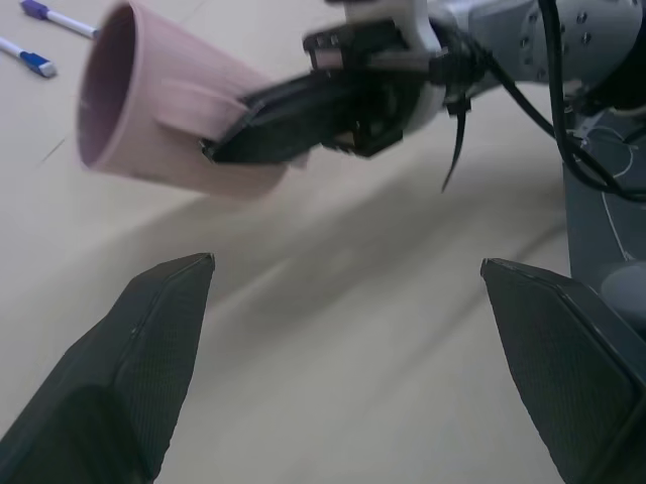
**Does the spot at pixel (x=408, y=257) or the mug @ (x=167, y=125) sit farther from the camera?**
the spot at pixel (x=408, y=257)

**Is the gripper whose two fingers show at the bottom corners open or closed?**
The gripper is open, with its fingers spread wide apart.

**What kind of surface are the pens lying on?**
A plain, whitish tabletop

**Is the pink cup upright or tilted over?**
Tilted over

